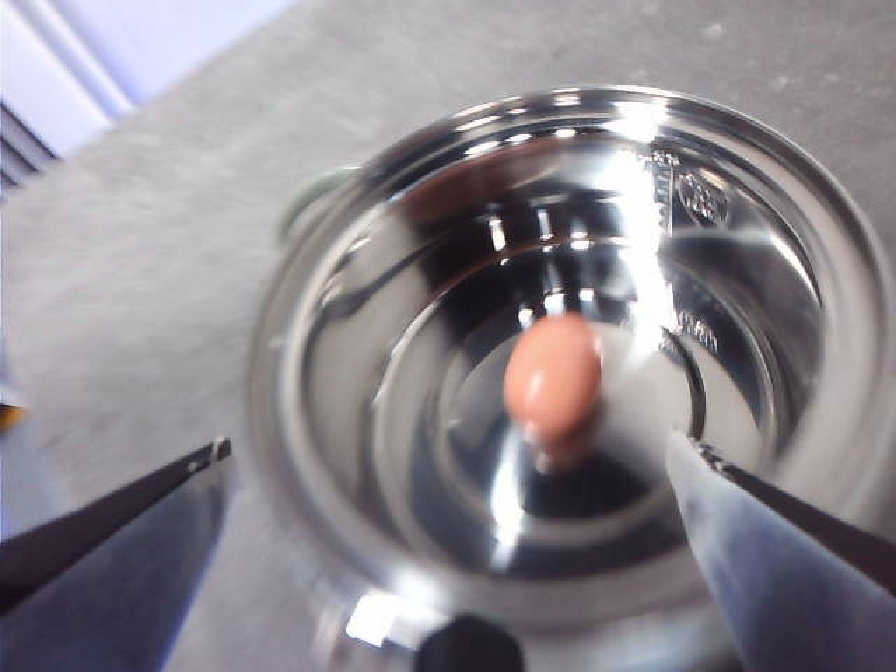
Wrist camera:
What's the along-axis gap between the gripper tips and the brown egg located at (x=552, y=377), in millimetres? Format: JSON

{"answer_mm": 134}

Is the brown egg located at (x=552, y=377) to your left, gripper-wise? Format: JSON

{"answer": false}

